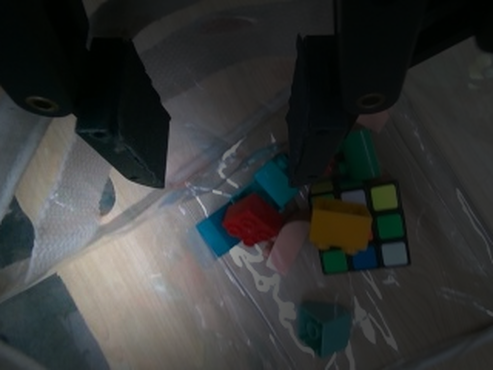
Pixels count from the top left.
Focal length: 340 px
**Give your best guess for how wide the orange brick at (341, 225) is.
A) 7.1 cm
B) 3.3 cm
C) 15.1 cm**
B)

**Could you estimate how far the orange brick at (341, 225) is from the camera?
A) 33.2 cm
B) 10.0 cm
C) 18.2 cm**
C)

